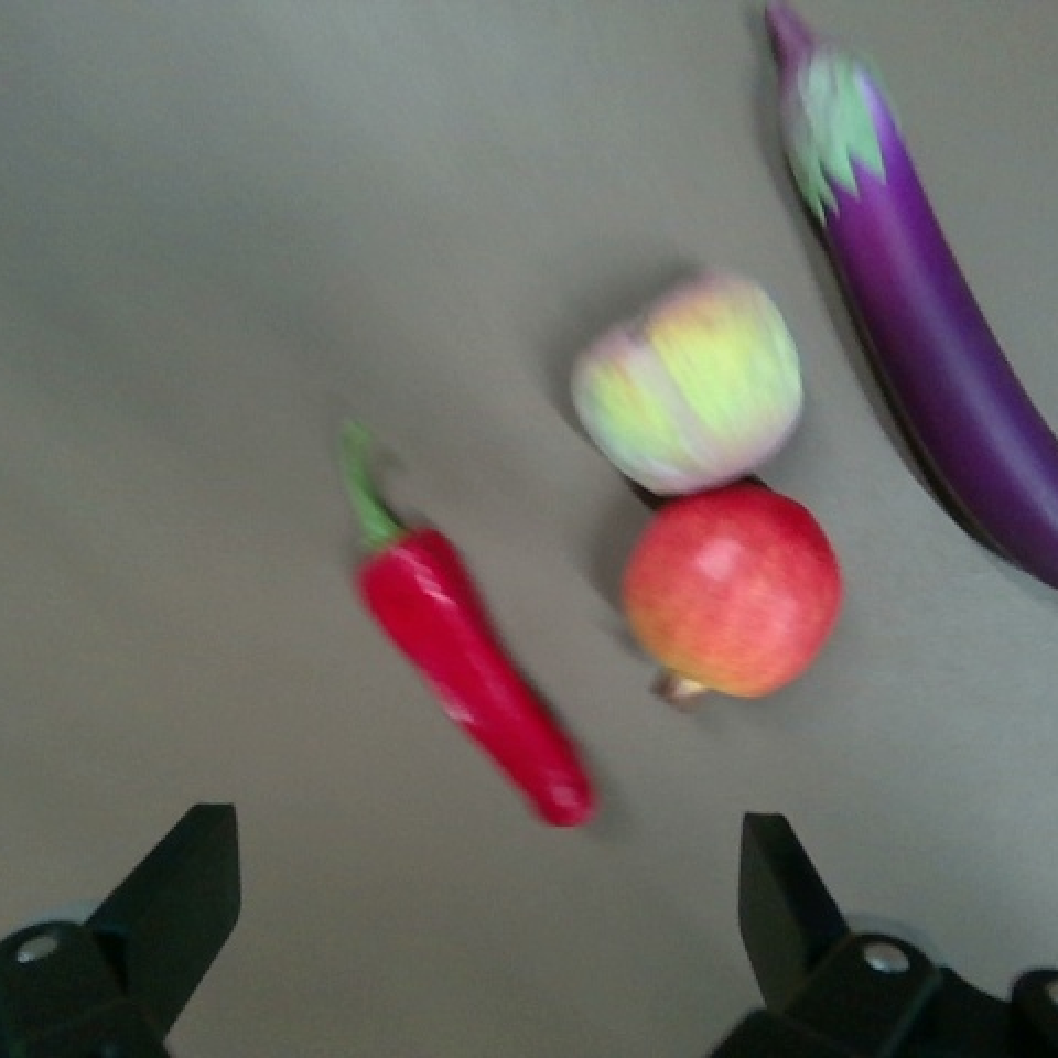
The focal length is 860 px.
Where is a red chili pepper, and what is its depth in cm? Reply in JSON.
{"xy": [413, 578], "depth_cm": 33.8}
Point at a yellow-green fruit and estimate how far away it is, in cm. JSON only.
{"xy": [686, 391], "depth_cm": 27.7}
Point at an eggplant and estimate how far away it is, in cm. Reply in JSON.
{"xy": [1015, 486], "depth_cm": 31.0}
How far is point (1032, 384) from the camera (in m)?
0.331
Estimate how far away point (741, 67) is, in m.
0.324
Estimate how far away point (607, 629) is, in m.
0.367
